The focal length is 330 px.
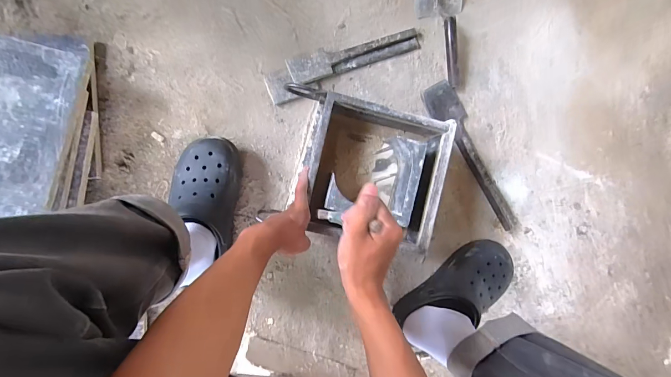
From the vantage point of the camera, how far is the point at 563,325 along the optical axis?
73.2 cm

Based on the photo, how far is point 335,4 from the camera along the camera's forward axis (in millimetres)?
686

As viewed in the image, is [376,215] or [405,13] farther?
[405,13]

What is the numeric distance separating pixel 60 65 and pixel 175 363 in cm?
54.8

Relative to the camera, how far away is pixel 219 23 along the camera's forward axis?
649mm

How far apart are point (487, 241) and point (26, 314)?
2.210 ft

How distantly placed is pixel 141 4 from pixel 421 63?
563 millimetres

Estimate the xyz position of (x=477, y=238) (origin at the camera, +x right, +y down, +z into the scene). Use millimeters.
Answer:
(298, 106, 699)

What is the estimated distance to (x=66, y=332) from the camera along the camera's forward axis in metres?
0.20

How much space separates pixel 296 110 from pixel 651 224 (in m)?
0.86

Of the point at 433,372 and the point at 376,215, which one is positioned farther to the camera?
the point at 433,372

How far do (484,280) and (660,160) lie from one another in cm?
55.1

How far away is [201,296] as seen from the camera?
0.28 m

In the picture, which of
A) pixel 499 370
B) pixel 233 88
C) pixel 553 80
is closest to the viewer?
pixel 499 370

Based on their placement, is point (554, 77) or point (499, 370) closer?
point (499, 370)

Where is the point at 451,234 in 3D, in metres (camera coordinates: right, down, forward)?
(0.247, 0.098, 0.705)

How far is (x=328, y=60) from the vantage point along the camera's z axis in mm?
654

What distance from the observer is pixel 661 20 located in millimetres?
765

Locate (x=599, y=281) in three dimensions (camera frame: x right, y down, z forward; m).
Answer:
(0.595, 0.210, 0.747)

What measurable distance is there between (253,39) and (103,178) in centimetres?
38.5

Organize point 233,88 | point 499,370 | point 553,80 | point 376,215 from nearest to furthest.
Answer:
1. point 376,215
2. point 499,370
3. point 233,88
4. point 553,80

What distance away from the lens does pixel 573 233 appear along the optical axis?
732mm

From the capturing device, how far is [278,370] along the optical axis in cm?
55.9
